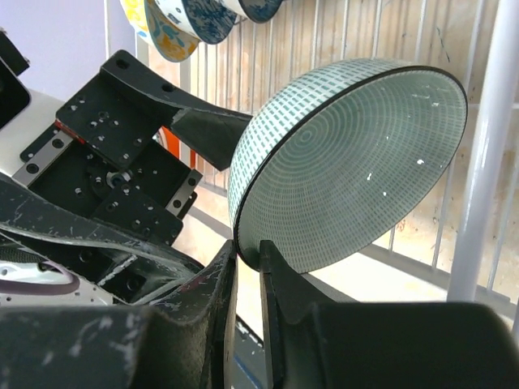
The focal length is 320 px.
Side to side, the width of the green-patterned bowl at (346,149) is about 10.1 cm.
